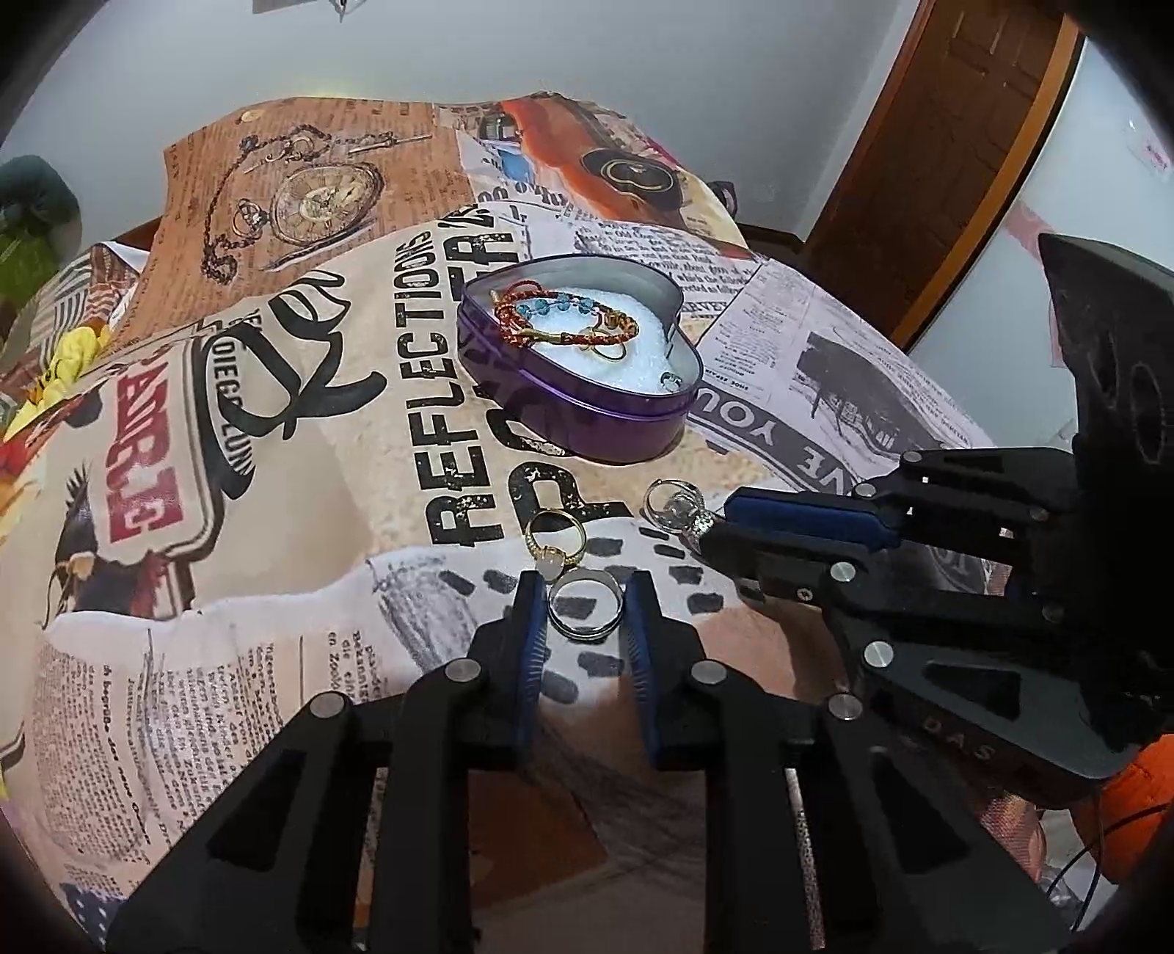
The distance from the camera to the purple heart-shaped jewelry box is 15.6 centimetres.
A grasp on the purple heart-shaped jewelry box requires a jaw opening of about 9.7 centimetres.
